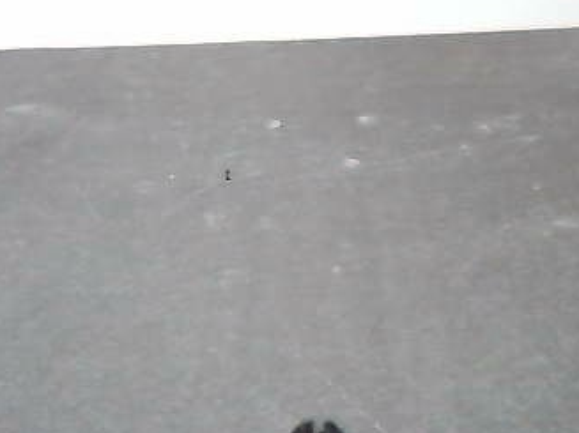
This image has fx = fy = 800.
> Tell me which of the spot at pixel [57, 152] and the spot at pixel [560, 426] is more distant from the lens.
The spot at pixel [57, 152]
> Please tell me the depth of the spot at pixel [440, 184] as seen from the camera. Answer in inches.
18.5 inches
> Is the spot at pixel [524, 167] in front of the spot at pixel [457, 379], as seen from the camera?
Nope
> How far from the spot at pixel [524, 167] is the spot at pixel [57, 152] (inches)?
11.7 inches
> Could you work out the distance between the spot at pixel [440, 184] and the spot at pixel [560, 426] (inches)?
8.1 inches
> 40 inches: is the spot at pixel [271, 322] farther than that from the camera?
Nope
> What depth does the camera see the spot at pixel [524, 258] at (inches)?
15.5 inches
